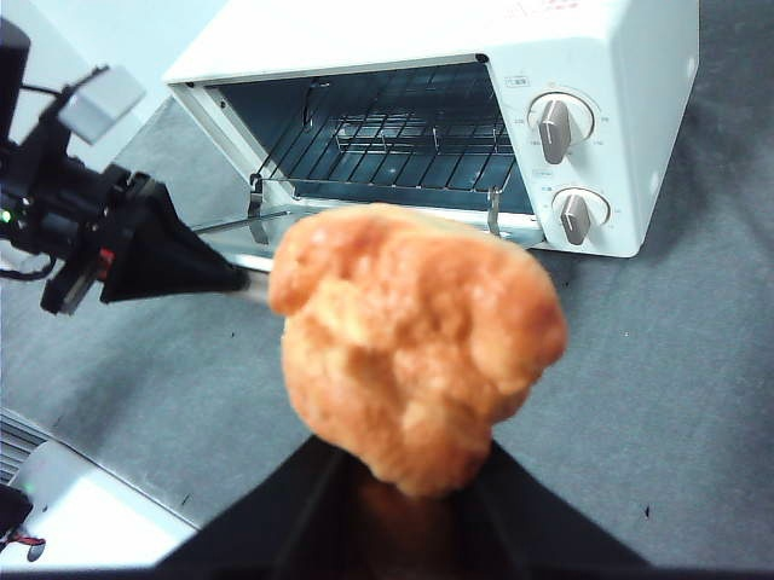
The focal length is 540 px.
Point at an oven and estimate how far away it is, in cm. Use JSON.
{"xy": [629, 74], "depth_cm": 28.4}
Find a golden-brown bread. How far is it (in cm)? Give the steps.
Location: (411, 338)
Edge pixels: (280, 243), (515, 410)
Size in pixels = √((515 - 280)² + (410 - 243)²) = 288 px
Real size ≈ 4.7 cm
Depth = focal length × real size / size in pixels = 540 × 4.7 / 288 = 8.8 cm
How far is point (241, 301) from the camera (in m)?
0.570
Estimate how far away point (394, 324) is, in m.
0.081
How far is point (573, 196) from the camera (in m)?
0.347
